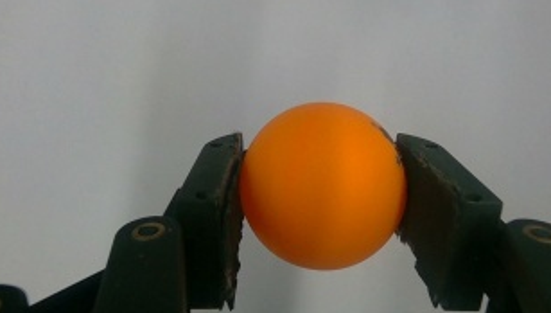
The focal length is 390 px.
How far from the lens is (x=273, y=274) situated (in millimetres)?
215

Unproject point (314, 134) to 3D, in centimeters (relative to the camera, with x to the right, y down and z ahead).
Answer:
(0.8, -0.5, 7.9)

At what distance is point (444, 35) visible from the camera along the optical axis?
0.698ft

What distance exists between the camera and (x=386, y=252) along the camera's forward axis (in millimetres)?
205

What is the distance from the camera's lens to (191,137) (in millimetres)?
235

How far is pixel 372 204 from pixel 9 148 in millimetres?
266

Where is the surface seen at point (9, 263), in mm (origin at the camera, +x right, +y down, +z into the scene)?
(-165, 66, 247)

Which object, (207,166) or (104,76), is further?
(104,76)

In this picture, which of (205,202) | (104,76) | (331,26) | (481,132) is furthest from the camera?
(104,76)

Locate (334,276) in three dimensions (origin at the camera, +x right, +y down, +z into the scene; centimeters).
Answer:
(3.2, 6.3, 20.9)

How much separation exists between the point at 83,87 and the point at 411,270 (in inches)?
8.96

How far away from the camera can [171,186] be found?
233 millimetres

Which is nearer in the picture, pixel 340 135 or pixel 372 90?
pixel 340 135

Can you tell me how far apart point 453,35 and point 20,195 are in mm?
281

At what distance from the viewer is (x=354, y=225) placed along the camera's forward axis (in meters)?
0.076

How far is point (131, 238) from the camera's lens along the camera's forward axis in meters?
0.063

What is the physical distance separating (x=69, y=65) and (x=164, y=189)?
110mm

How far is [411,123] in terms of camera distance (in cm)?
21.0

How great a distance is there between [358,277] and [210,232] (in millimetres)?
157

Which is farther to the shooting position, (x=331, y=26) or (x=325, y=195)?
(x=331, y=26)

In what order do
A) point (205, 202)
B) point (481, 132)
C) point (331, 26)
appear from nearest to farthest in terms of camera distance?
point (205, 202) → point (481, 132) → point (331, 26)

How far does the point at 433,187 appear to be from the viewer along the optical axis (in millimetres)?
73

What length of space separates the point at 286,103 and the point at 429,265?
0.533 feet
